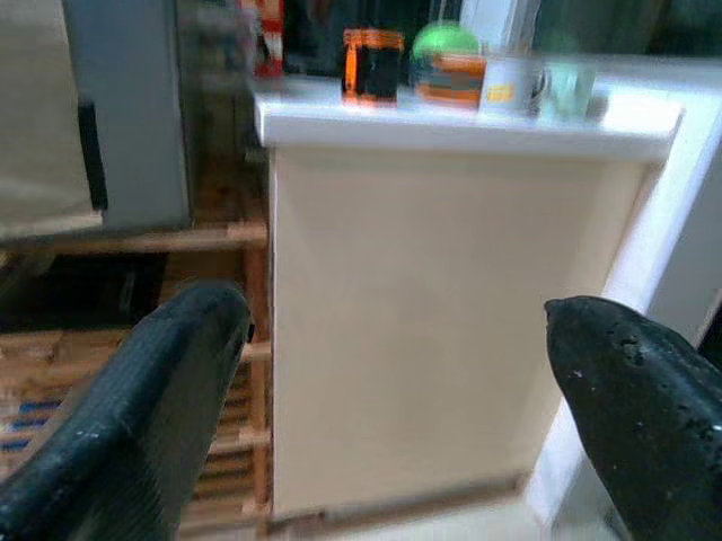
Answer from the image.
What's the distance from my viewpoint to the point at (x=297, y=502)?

80.5 centimetres

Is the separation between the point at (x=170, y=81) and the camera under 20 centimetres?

no

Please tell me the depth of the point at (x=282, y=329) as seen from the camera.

64.8 centimetres

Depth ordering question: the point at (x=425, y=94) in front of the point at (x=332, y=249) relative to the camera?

no

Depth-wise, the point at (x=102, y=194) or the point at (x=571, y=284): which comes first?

the point at (x=102, y=194)

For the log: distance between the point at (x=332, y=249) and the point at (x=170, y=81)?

26.7 centimetres

